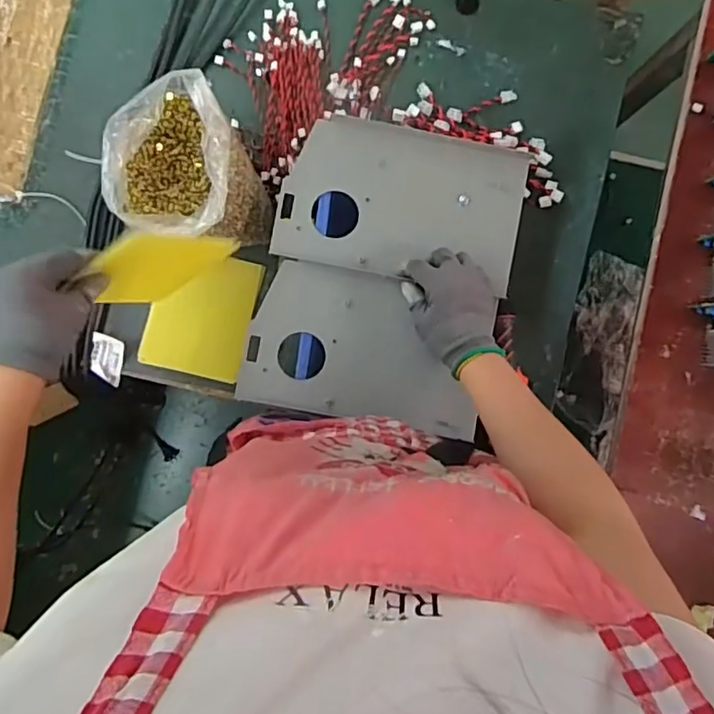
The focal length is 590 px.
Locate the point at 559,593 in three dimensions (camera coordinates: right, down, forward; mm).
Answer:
(100, 117, 291)

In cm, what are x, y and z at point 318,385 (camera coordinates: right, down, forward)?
(-4.4, 3.2, 66.7)

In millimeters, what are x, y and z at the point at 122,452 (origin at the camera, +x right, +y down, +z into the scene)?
(-575, 234, 1440)

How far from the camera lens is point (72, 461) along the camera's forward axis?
55.77 inches

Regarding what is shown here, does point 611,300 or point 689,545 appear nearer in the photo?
point 689,545

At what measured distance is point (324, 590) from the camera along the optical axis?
0.915 ft

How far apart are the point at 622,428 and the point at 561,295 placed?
18.3cm

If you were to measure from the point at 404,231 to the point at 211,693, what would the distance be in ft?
1.748

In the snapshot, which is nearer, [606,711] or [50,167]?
[606,711]

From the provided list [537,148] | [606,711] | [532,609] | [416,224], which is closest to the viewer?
[606,711]

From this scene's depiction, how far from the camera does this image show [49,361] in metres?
0.482

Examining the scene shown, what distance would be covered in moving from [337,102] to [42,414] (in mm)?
1045

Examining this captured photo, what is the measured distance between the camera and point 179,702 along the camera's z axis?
0.229m

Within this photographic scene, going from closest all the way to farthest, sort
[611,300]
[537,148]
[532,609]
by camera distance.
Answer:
[532,609]
[537,148]
[611,300]

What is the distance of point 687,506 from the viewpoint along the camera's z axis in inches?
27.72

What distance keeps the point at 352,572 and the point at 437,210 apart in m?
0.487

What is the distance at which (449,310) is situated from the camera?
0.630 meters

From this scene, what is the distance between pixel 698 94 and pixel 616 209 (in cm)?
46.7

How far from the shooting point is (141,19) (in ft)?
2.445

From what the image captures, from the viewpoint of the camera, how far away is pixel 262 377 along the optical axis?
2.185 feet

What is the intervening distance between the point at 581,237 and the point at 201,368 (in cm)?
51.6

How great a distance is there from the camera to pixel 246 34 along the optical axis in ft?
2.455

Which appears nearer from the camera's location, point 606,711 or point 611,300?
point 606,711
